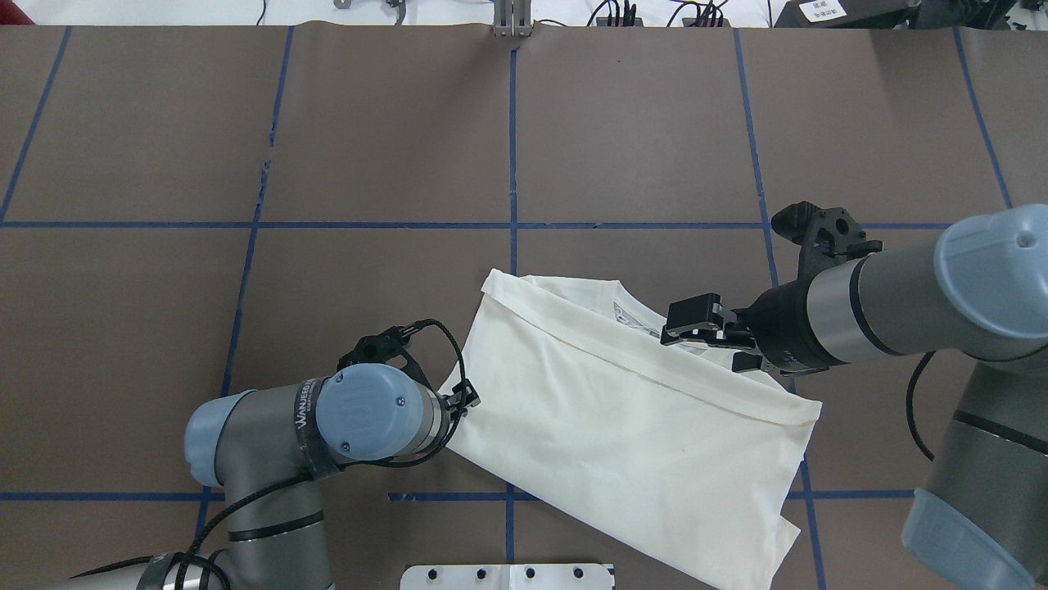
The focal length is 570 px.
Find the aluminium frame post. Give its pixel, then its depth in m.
(511, 18), 0.989 m
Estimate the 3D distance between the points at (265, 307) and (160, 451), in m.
0.231
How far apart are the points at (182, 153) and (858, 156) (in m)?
1.114
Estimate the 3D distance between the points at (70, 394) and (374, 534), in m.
0.472
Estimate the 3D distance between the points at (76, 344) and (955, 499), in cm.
103.5
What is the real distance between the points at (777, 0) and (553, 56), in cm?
54.9
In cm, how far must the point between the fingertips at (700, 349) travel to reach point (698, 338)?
6.9
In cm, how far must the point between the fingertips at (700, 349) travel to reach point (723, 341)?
8.3
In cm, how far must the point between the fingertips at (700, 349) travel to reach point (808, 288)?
18.0
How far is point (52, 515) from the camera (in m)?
0.737
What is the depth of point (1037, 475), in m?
0.364
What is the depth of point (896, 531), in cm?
74.9
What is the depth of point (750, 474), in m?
0.747
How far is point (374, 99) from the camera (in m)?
0.981
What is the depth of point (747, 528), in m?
0.726
